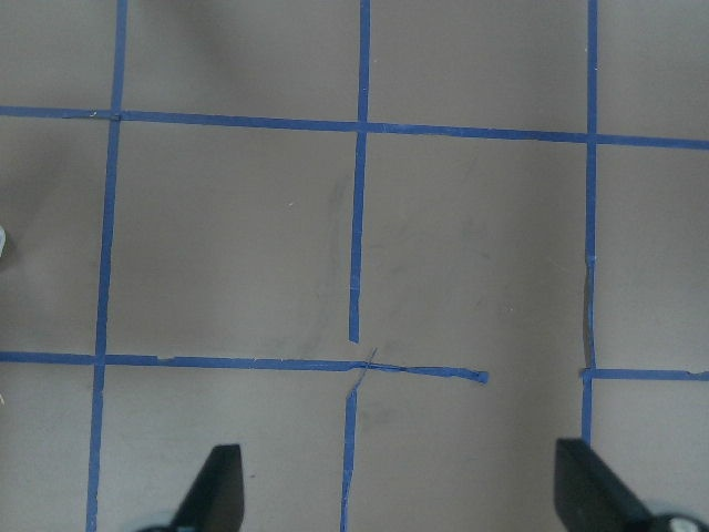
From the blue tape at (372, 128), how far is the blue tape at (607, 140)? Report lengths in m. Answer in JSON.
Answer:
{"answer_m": 0.241}
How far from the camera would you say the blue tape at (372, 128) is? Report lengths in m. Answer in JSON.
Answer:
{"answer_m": 0.513}
